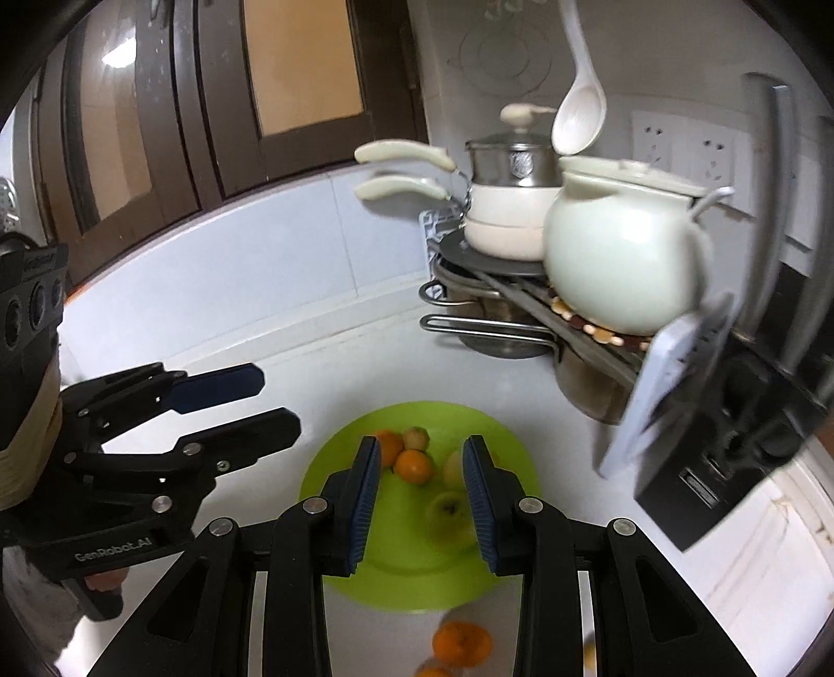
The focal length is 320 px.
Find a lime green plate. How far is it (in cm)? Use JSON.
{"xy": [404, 572], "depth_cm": 21.6}
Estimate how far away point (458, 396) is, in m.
0.38
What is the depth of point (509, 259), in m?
0.34
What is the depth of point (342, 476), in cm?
9.3
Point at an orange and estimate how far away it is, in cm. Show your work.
Location: (412, 466)
Endpoints: (399, 455), (430, 478)
Apparent size = √((430 − 399)² + (478 − 455)²) = 39 px
Physical size ≈ 3.5 cm
Distance from the camera = focal length × physical size ÷ apparent size = 320 × 3.5 ÷ 39 = 28.7 cm
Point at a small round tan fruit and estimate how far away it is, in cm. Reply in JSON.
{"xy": [415, 438], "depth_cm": 30.3}
